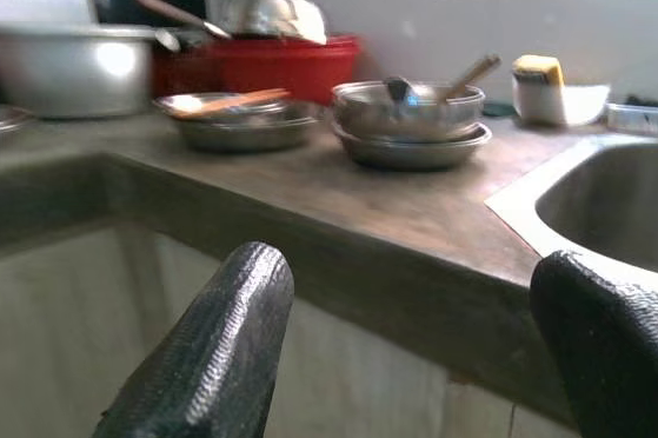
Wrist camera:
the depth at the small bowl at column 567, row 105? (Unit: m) 0.652 m
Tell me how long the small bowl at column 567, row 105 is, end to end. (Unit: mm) 125 mm
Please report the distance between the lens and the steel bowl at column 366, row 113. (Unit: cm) 43.2 cm
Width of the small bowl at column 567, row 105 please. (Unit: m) 0.053 m
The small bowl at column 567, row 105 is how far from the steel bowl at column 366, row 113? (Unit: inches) 14.0 in
